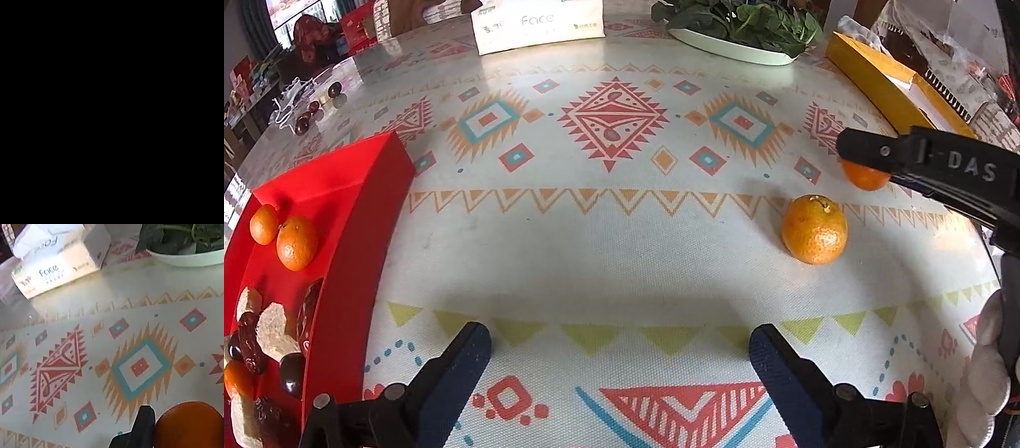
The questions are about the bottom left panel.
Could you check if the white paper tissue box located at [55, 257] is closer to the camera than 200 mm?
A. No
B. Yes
A.
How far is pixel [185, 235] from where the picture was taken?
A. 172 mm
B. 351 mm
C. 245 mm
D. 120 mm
C.
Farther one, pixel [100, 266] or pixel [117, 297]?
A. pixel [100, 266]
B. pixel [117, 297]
A.
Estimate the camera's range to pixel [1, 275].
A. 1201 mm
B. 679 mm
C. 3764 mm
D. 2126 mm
B.
